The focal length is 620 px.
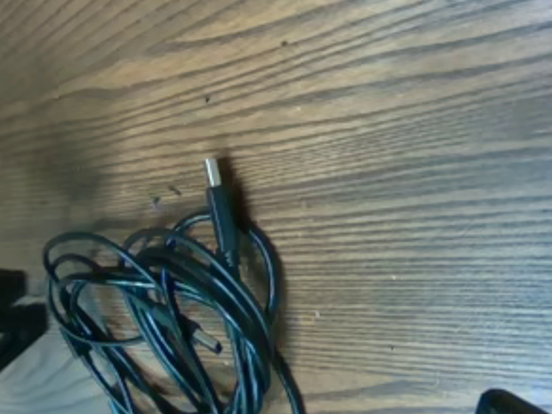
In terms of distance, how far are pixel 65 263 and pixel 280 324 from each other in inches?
5.98

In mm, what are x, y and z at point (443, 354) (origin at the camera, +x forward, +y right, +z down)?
(255, 64, 58)

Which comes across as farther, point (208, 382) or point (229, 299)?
point (208, 382)

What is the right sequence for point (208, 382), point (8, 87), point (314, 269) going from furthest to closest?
point (8, 87)
point (208, 382)
point (314, 269)

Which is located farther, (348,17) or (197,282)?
(197,282)

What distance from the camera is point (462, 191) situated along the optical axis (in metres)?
0.229

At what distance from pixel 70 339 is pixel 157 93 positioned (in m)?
0.185

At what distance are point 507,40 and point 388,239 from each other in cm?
8.4

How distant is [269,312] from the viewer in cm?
28.8

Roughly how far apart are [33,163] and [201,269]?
13.7 cm

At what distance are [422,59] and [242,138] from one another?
0.083 m

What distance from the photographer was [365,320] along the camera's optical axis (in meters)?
0.268

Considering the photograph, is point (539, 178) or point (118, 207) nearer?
point (539, 178)

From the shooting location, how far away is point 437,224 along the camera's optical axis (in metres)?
0.238

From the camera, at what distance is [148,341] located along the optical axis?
1.070 ft

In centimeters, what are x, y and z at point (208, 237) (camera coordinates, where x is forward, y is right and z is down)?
(29.7, -3.3, 1.5)

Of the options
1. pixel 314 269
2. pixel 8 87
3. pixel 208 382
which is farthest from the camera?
pixel 8 87

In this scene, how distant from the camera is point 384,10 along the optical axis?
220 millimetres

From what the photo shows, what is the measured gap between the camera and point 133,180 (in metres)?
0.311

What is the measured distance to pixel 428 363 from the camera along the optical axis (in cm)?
26.0

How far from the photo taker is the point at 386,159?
0.238 metres

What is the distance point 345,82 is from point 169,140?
0.310ft

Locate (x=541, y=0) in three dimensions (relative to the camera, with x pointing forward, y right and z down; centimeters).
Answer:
(19.6, 7.8, -6.2)
